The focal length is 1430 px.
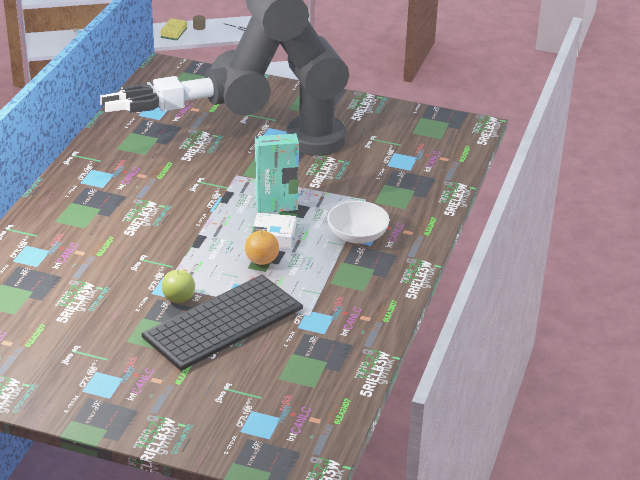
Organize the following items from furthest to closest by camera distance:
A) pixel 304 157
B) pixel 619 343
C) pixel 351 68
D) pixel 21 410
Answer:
pixel 351 68
pixel 619 343
pixel 304 157
pixel 21 410

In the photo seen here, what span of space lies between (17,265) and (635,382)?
1.682 m

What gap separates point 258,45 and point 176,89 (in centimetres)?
20.5

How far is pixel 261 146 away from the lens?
3.035 m

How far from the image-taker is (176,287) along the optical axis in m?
2.832

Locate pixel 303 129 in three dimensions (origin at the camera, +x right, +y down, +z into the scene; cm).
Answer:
(-3.9, -25.8, 333.7)

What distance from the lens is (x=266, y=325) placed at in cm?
281.1

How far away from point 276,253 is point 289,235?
0.244ft

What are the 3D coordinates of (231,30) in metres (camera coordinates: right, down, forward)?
(-0.279, -0.661, 4.508)

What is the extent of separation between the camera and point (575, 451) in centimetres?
353.1

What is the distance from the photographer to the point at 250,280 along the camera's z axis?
9.566 feet

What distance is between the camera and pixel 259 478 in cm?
248.5

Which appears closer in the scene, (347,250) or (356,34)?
(347,250)

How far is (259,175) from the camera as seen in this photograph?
3078mm

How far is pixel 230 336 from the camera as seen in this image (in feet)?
9.081

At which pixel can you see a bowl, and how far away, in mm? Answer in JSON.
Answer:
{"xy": [358, 221], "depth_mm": 3108}

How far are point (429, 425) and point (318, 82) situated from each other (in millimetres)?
1135

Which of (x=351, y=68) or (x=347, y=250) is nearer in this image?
(x=347, y=250)
